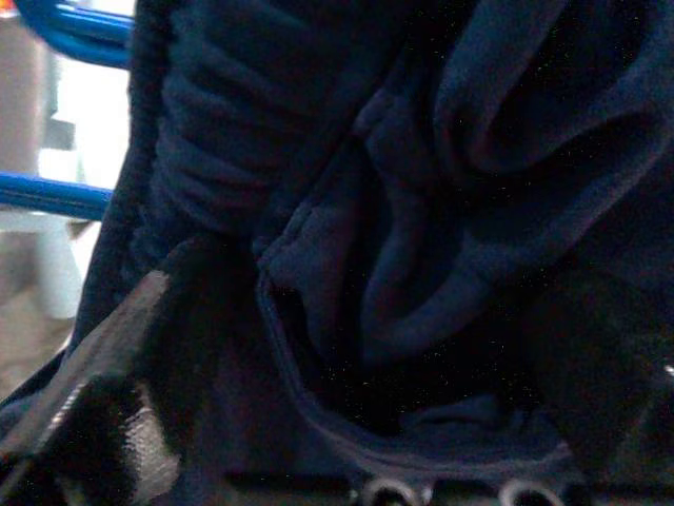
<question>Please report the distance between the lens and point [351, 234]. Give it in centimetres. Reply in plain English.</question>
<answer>Its depth is about 8.2 cm.</answer>
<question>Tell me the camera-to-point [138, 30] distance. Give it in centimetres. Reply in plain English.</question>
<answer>Roughly 6.8 cm from the viewpoint.</answer>
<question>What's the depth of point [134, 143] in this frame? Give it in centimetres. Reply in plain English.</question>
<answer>Looks like 8.1 cm.</answer>
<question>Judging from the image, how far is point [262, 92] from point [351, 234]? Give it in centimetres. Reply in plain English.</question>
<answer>About 3.0 cm apart.</answer>
